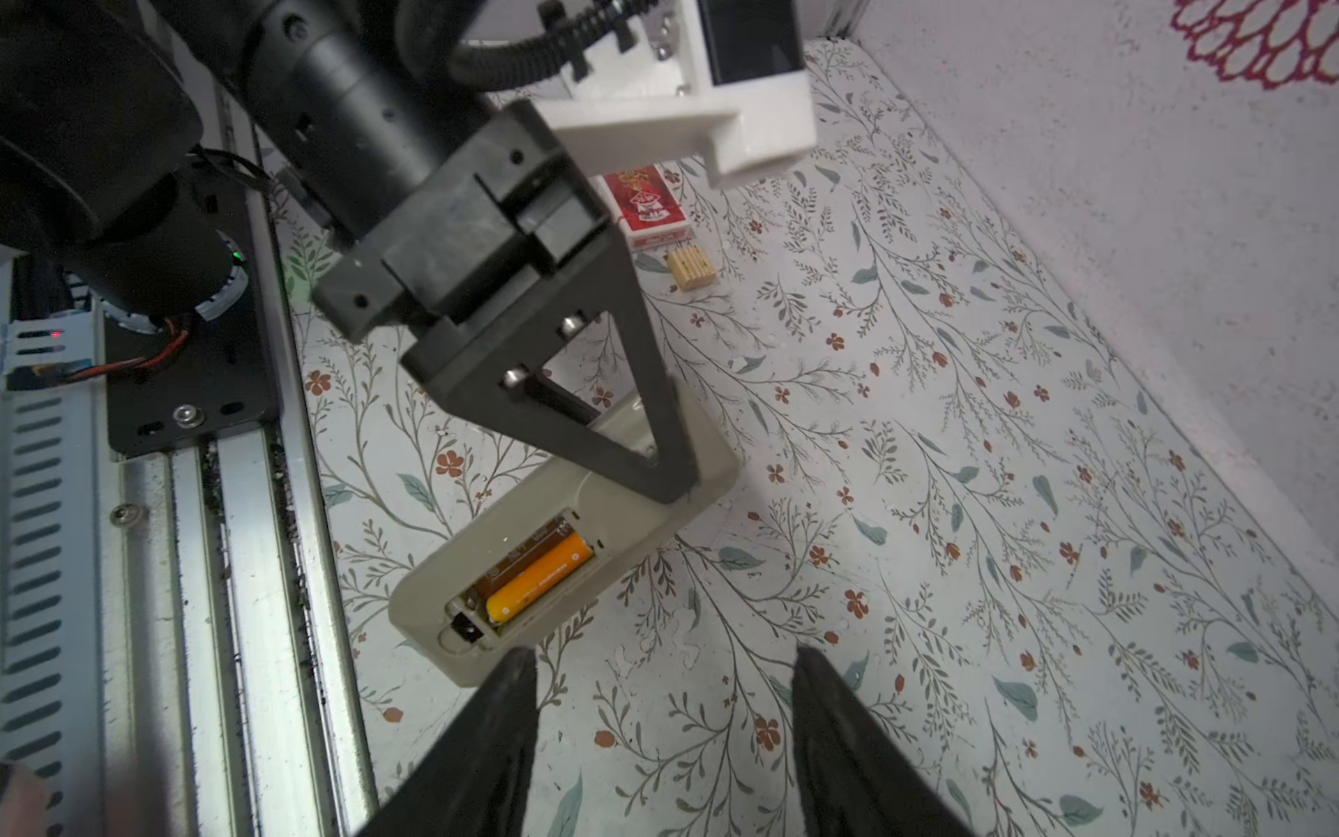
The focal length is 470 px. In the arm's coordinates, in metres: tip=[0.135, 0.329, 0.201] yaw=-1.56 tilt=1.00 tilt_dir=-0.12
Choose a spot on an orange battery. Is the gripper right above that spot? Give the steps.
Orange battery: pixel (569, 553)
Where the gripper would land: (590, 685)
Gap right in the image ≈ -0.019 m
Gap up in the image ≈ 0.036 m
Image right, in the arm's axes = (cos(yaw), sin(yaw)) = (cos(-1.56), sin(-1.56)) = (0.011, -1.000)
Image up, in the arm's axes = (-sin(yaw), cos(yaw)) = (1.000, 0.011)
Move = gap right × image right + gap up × image up = -0.019 × (0.011, -1.000) + 0.036 × (1.000, 0.011) = (0.036, 0.019) m
Target = tip + move = (0.135, 0.329) + (0.036, 0.019) = (0.171, 0.348) m
Distance to move = √(0.036² + 0.019²) = 0.041 m
Lined up (within 0.02 m)? 0.041 ≥ 0.02, so no
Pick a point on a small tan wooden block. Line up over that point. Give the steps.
Small tan wooden block: pixel (690, 266)
Where the gripper would land: (590, 685)
Gap right in the image ≈ 0.059 m
Gap up in the image ≈ 0.277 m
Image right, in the arm's axes = (cos(yaw), sin(yaw)) = (cos(-1.56), sin(-1.56)) = (0.011, -1.000)
Image up, in the arm's axes = (-sin(yaw), cos(yaw)) = (1.000, 0.011)
Move = gap right × image right + gap up × image up = 0.059 × (0.011, -1.000) + 0.277 × (1.000, 0.011) = (0.278, -0.056) m
Target = tip + move = (0.135, 0.329) + (0.278, -0.056) = (0.413, 0.273) m
Distance to move = √(0.278² + (-0.056)²) = 0.284 m
Lined up to begin with (within 0.02 m)? 0.284 ≥ 0.02, so no
